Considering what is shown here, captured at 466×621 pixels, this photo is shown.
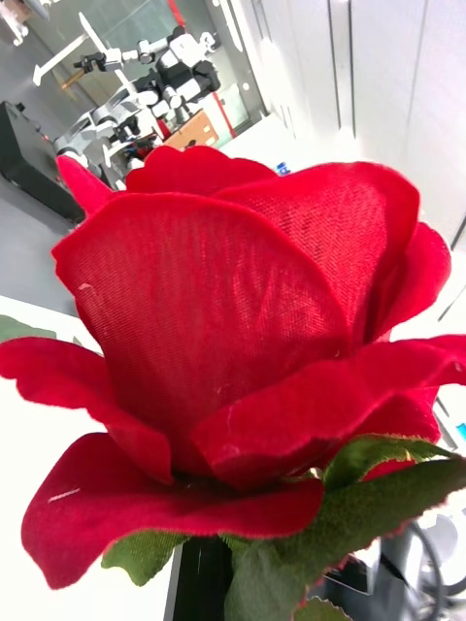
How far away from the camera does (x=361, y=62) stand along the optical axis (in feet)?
11.69

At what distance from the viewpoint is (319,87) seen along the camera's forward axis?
455.3cm

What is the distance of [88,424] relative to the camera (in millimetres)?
539

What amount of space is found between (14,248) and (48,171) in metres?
0.77

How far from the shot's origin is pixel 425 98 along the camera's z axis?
3.05 m

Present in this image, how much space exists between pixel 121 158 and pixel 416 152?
11.338 feet

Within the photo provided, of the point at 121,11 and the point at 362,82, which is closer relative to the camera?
the point at 362,82

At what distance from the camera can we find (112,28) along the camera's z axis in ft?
15.27

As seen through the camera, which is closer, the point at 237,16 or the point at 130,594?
the point at 130,594

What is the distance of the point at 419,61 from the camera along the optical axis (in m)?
2.91

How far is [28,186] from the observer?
2.35m

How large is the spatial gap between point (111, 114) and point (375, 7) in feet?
7.79

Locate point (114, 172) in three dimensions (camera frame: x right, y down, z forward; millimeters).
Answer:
(-1321, -1569, 4288)

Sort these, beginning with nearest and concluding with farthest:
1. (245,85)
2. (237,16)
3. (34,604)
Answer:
1. (34,604)
2. (237,16)
3. (245,85)

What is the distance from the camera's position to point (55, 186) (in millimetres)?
2417

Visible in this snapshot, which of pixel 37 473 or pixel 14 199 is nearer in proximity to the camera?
pixel 37 473

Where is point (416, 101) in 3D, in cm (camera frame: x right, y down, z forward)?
(156.3, -176.3, 316.5)

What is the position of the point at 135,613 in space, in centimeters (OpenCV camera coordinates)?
(-10.8, 34.5, 42.7)

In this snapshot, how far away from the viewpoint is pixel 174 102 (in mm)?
2373

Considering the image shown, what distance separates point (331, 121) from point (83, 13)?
128.74 inches

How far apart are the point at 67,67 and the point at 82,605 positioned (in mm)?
5525

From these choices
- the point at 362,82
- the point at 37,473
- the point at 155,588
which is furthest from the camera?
the point at 362,82

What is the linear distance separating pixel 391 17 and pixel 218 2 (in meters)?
3.30
